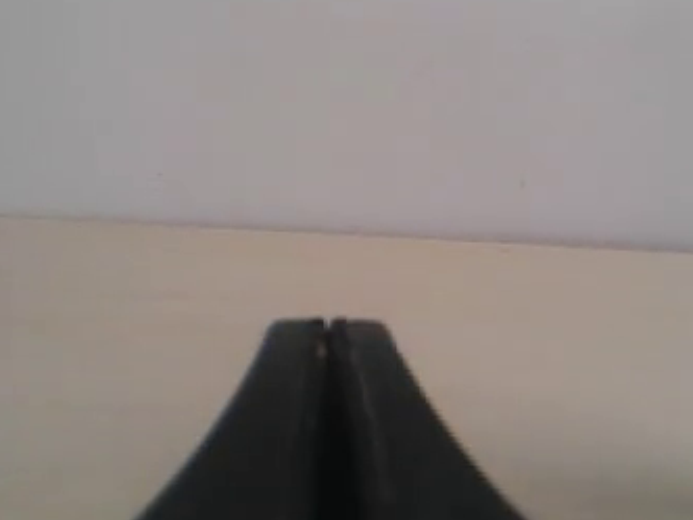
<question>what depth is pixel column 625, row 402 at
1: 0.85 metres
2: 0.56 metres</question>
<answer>2: 0.56 metres</answer>
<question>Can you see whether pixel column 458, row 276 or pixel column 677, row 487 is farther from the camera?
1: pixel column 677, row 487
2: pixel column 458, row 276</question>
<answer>2: pixel column 458, row 276</answer>
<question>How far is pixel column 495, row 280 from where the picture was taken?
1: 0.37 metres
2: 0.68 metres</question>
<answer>2: 0.68 metres</answer>
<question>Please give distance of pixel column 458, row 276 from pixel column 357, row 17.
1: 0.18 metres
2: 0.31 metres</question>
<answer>1: 0.18 metres</answer>
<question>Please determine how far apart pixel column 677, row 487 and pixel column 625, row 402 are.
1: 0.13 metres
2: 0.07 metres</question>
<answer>2: 0.07 metres</answer>
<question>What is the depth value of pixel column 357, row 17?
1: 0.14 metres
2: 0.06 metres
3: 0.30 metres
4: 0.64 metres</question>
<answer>4: 0.64 metres</answer>
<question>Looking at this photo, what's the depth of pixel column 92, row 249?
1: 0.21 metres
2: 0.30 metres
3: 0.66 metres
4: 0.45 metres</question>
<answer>3: 0.66 metres</answer>
